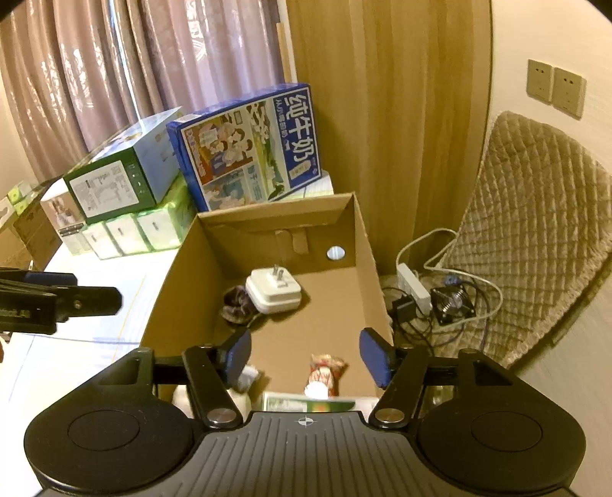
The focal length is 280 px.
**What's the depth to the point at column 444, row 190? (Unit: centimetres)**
The depth is 75.7 centimetres.

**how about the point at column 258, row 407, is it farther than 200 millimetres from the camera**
Yep.

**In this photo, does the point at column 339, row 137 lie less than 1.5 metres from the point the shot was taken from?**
Yep.

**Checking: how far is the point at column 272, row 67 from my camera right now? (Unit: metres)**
I'd estimate 1.129 metres.

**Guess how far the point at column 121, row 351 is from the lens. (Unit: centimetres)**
Somewhere near 37.0 centimetres.

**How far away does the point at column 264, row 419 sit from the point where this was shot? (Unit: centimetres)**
Around 5.6 centimetres.

